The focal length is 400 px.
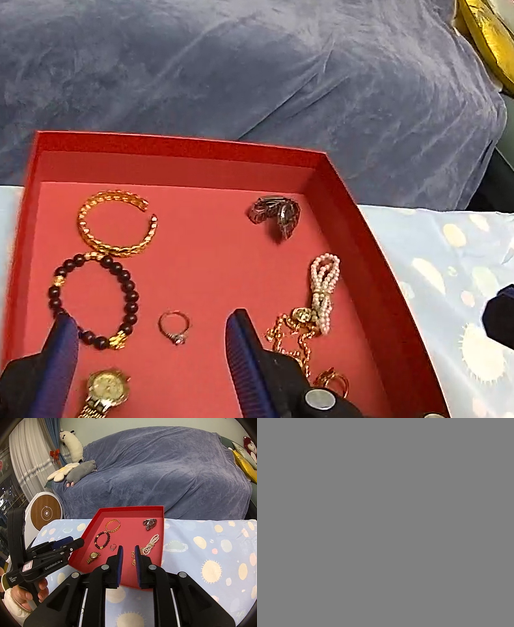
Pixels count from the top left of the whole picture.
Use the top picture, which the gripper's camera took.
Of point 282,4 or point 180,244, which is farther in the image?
point 282,4

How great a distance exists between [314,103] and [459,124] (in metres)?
0.49

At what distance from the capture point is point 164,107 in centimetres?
70.9

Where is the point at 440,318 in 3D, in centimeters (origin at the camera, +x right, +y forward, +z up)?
(17.2, 33.2, -9.4)

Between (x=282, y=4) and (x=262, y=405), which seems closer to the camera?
(x=262, y=405)

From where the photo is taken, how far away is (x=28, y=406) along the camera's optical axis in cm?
6.4

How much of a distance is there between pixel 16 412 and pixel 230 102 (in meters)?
0.73

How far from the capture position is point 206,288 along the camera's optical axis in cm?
27.0

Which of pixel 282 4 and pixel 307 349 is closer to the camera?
pixel 307 349

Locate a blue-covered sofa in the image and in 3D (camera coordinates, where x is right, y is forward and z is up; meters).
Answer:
(118, 2), at (-0.229, 0.632, 0.379)

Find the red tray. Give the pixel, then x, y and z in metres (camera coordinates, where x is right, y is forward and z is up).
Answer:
(352, 248), at (0.076, 0.310, -0.030)

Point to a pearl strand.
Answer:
[324,292]

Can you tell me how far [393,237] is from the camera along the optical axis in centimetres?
39.3

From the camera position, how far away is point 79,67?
61.9 cm

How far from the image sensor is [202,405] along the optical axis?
0.21m

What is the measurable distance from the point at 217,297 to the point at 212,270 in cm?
2.2

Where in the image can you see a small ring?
[174, 327]

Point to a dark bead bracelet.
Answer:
(94, 301)

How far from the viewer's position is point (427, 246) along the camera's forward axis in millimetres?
407

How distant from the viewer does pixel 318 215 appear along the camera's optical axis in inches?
13.94

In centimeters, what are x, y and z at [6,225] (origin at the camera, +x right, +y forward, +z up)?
(-17.4, 24.4, -1.1)

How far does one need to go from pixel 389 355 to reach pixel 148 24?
63.5cm

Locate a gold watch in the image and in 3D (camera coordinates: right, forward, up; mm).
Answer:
(100, 404), at (-74, 175, -99)
